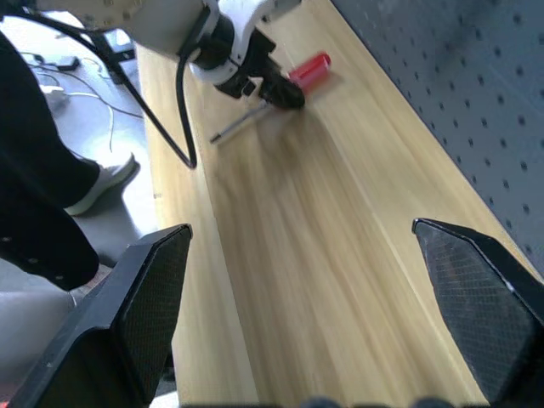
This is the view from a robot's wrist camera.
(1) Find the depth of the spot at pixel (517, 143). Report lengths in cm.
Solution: 24.7 cm
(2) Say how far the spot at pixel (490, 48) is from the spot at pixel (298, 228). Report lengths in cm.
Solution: 20.3 cm
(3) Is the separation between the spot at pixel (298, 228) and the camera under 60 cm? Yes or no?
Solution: yes
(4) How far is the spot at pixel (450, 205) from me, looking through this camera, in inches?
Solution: 11.6 in
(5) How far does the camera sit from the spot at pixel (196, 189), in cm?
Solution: 35.1 cm
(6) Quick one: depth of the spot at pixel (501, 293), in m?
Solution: 0.065 m
